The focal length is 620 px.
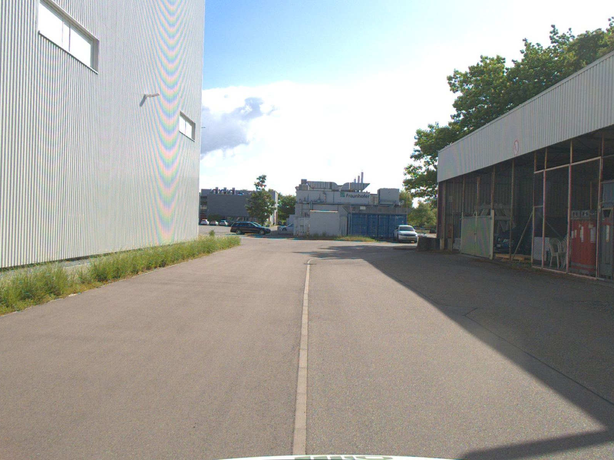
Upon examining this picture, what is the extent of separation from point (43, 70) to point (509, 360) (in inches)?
528

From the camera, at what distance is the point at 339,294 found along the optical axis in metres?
13.5

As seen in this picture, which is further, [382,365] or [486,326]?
[486,326]

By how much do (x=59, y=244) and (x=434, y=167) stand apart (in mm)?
30587

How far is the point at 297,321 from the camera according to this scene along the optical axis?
9.78 metres

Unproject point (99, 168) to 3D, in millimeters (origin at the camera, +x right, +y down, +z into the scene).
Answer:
(-6598, -1882, 19787)

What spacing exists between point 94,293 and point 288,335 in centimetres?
495

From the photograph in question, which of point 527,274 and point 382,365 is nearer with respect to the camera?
point 382,365

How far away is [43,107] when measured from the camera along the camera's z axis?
51.3 feet

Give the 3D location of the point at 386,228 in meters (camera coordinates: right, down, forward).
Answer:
(8.44, -0.12, 65.49)

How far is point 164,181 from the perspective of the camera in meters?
28.4

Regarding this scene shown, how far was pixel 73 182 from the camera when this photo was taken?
17.7 m

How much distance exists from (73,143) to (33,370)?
12.8m

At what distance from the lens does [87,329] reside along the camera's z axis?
8.22 m

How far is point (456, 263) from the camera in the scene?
78.4 ft

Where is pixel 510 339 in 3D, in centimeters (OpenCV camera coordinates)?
(270, 139, 823)

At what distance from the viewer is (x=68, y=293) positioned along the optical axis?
11.1 m

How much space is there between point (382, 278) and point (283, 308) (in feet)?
21.8

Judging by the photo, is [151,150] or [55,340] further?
[151,150]

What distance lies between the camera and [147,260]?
16.4 m

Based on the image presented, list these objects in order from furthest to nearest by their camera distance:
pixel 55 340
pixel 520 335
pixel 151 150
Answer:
pixel 151 150
pixel 520 335
pixel 55 340

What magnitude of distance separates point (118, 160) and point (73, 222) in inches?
173

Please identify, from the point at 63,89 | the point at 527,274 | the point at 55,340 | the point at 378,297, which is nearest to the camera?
the point at 55,340
